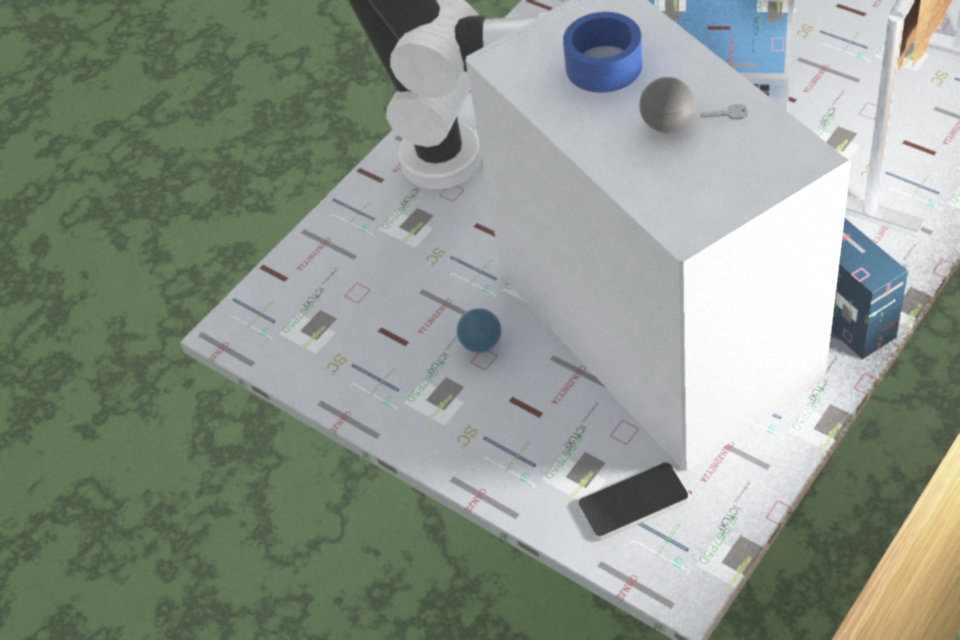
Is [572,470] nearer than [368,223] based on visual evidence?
Yes

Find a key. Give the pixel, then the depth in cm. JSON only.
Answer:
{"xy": [731, 112], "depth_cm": 175.5}

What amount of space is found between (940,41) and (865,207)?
412mm

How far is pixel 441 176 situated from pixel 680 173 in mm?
690

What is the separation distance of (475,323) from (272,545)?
0.919 meters

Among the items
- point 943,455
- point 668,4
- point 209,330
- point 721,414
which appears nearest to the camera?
point 721,414

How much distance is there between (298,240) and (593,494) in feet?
2.250

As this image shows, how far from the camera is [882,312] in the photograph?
1981mm

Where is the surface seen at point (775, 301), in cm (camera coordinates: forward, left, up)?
(180.2, -37.1, 2.3)

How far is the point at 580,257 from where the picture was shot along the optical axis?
188.7 cm

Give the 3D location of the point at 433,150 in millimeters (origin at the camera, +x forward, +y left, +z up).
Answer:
(2317, 75, 274)

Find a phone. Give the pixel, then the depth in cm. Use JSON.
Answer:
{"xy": [633, 500], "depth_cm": 193.7}

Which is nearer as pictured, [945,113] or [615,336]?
[615,336]

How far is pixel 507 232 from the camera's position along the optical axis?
82.33 inches

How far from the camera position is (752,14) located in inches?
92.89

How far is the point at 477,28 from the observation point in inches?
80.02

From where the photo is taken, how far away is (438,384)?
2107 millimetres

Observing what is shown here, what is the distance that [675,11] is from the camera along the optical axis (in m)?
2.382

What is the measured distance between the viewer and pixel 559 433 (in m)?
2.028
